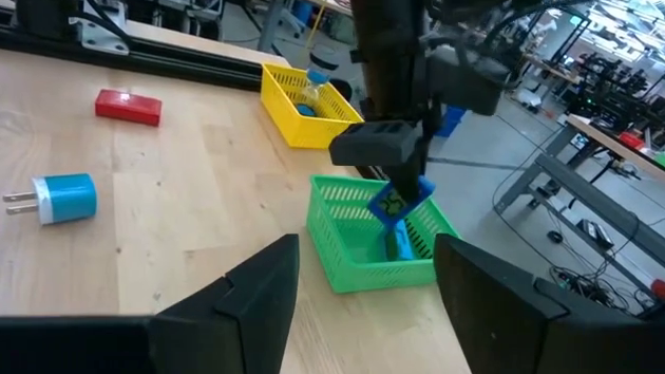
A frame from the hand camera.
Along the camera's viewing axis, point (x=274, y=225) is 13.6 inches out.
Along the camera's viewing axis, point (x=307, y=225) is 14.2 inches out.
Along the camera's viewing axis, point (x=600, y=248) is 80.8 inches out.
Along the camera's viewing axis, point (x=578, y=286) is 79.3 inches out.
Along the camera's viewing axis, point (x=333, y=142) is 9.7 inches out.
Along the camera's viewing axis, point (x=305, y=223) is 14.4 inches out.
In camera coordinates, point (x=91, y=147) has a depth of 12.9 inches.
